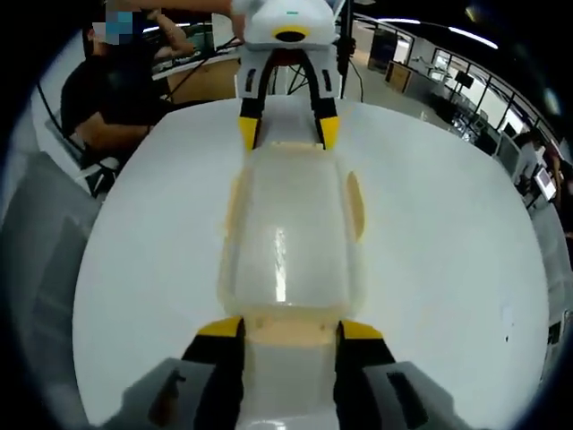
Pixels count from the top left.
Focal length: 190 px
Prompt: Which one's nearer, the spot at pixel (264, 254) or the spot at pixel (387, 91)?
Response: the spot at pixel (264, 254)

Prompt: What depth does the camera see the spot at pixel (388, 300) at? No need to be exact.
Response: 131 mm

Prompt: Please report the distance between the lens and the spot at pixel (212, 316). No need to be exact.
Response: 123 mm

Prompt: ok so the spot at pixel (302, 316) and the spot at pixel (385, 194), which one is further away from the camera in this shot
Response: the spot at pixel (385, 194)

Prompt: Looking at this photo, what's the depth of the spot at pixel (426, 337)? No need to be exact.
Response: 111 mm

